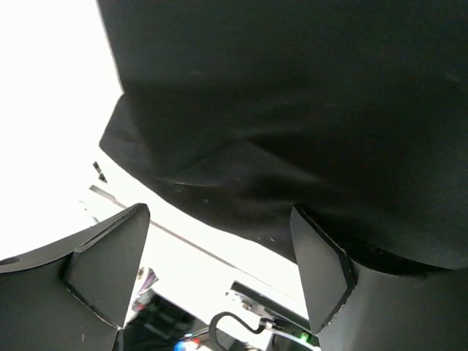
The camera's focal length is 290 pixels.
How big is the sideways gap from the hand to the cloth at pixel column 292, row 110, and which way? I need it in millimetres. Return JSON. Count left as positive.
=> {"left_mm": -29}
How far must I push the gripper forward so the fingertips line up with the cloth at pixel column 292, row 110? I need it in millimetres. Return JSON.
=> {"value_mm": 6}
